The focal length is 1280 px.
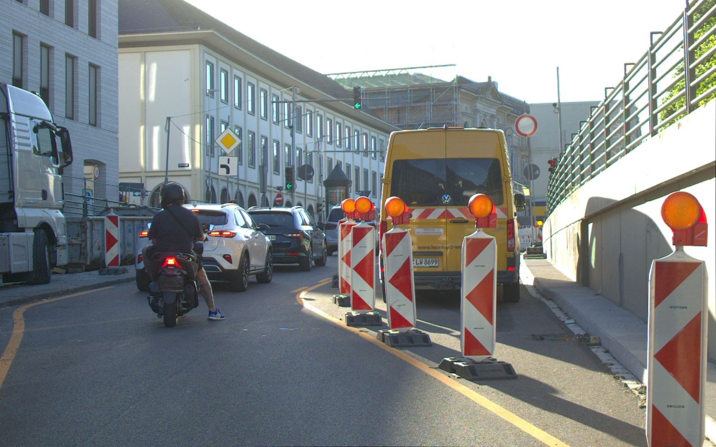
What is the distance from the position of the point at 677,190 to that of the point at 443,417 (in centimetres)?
464

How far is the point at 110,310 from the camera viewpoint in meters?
17.4

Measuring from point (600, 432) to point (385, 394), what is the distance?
2068 mm

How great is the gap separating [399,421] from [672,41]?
21.9 feet

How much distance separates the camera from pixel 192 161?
67.7 m

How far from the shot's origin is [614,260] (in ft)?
57.5

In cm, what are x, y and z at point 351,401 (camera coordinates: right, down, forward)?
(-3, 137, 962)

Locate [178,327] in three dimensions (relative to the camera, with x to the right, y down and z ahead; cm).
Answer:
(-210, 127, 1507)

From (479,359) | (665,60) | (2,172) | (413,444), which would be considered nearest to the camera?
(413,444)

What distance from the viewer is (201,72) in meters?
67.7

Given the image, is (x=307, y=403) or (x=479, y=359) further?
(x=479, y=359)

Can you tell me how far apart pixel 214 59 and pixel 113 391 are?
58.8 m

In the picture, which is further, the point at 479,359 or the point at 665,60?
the point at 665,60

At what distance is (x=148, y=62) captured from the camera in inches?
2695

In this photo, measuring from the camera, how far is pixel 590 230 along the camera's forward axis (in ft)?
65.1

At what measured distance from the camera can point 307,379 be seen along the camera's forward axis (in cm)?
1083

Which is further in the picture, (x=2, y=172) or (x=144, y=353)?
(x=2, y=172)

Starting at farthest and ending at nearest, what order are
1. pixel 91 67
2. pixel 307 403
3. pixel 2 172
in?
pixel 91 67
pixel 2 172
pixel 307 403

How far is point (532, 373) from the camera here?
11.2 m

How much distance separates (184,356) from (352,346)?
1.83 m

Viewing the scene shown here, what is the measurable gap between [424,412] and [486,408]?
0.50 m

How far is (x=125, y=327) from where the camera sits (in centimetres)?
1504

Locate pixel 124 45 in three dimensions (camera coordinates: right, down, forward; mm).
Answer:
(-9998, -7475, 55333)
